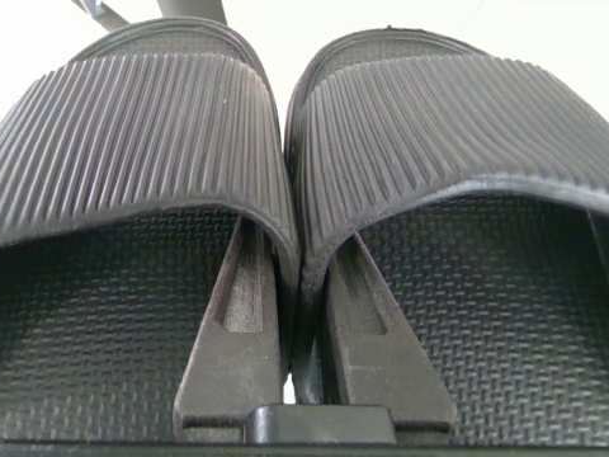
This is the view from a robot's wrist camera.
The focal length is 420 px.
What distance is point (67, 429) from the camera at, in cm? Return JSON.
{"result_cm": 8.9}

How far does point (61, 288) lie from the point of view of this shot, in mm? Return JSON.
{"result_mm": 107}

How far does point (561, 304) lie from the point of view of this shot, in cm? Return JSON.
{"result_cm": 11.7}

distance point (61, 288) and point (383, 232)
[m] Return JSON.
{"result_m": 0.091}

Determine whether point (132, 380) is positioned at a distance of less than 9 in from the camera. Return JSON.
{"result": true}

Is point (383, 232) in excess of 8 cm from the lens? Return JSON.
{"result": true}

